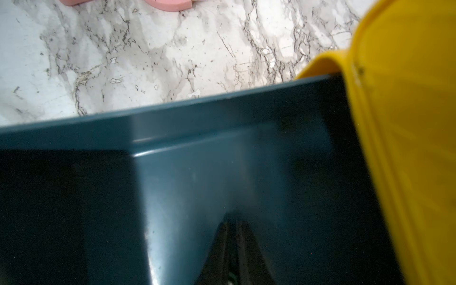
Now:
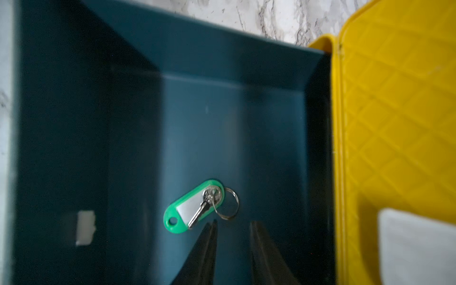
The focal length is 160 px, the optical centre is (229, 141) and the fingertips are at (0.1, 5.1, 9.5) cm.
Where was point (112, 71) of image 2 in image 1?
[75, 168]
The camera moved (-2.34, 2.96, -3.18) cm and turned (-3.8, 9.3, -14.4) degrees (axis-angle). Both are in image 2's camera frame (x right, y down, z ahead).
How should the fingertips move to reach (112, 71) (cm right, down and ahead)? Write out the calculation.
Match in image 1: (75, 168)
Lens distortion: small
Without the rotation = (75, 168) rotated by (3.8, -9.3, 14.4) degrees = (14, 111)
Shift in x = 14 - 112 = -98 px
Pixels from centre = 14 - 229 = -215 px
Depth = (focal length * move right - pixels from centre * move ahead) / shift = (160 * (-2.34) - (-215) * (-3.18)) / (-98) = (-374.4 - 683.7) / (-98) = -1058.1 / (-98) = 10.8 cm
Right of the camera ~ -7.9 cm
Down from the camera ~ -4.5 cm
From the fingertips = (right, down, depth) - fingertips = (-7.9, -4.5, 10.8) - (0.1, 5.1, 9.5) = (-8.0, -9.6, 1.3) cm
Would the fingertips close on that exact spot? no
